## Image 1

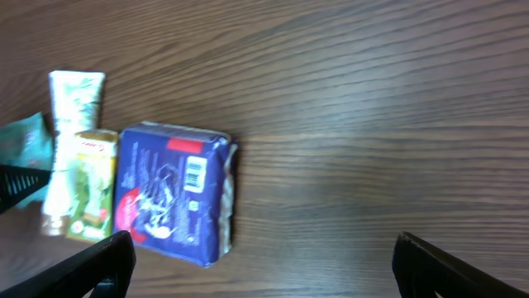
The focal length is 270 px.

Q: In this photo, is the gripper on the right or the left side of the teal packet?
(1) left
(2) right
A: 2
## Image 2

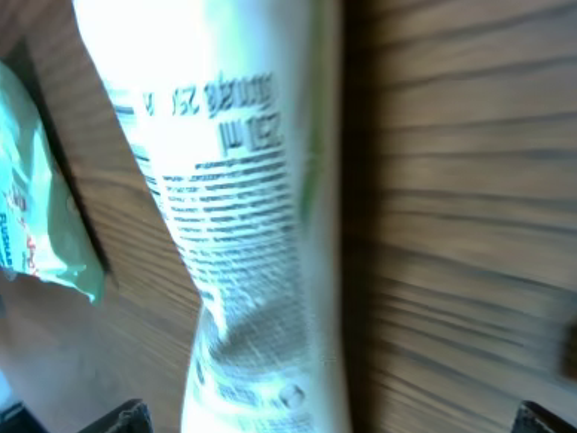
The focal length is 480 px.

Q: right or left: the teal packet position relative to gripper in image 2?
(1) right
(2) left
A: 2
